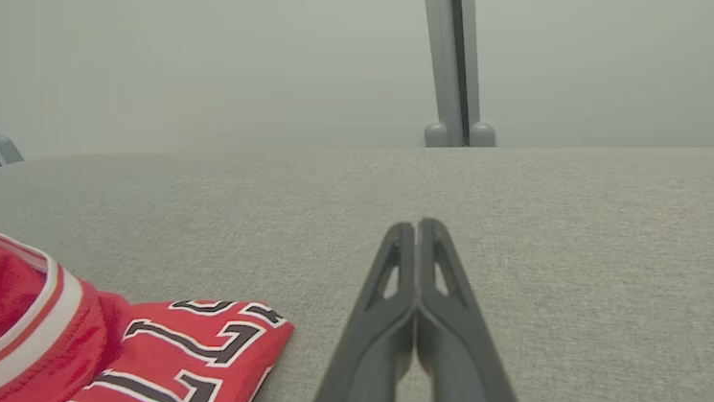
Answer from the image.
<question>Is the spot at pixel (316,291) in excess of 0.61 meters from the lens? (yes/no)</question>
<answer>no</answer>
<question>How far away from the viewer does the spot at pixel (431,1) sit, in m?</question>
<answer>0.656 meters from the camera.</answer>
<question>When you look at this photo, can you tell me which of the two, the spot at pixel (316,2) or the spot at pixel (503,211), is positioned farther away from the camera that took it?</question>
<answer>The spot at pixel (316,2) is further away.</answer>
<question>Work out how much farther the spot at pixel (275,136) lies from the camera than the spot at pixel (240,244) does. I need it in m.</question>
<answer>I'd say 0.530 meters.</answer>
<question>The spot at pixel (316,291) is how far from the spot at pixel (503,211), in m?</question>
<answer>Roughly 0.140 meters.</answer>
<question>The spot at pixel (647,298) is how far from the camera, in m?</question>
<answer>0.237 meters from the camera.</answer>
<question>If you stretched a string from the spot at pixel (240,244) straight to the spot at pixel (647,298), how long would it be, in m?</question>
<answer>0.261 meters</answer>
